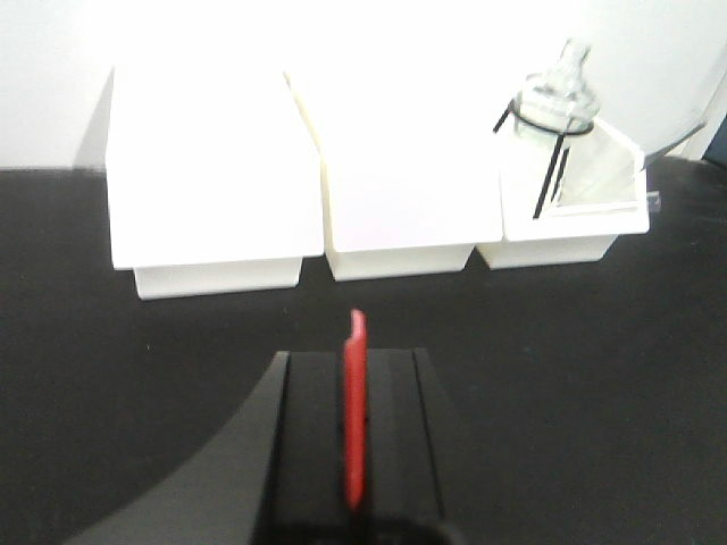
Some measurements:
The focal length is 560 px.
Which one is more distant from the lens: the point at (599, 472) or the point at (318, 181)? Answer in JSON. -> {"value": "point at (318, 181)"}
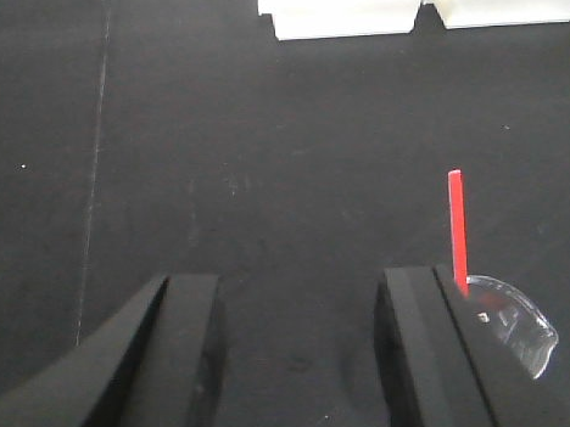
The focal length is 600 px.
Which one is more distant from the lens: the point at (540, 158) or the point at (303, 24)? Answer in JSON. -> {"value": "point at (303, 24)"}
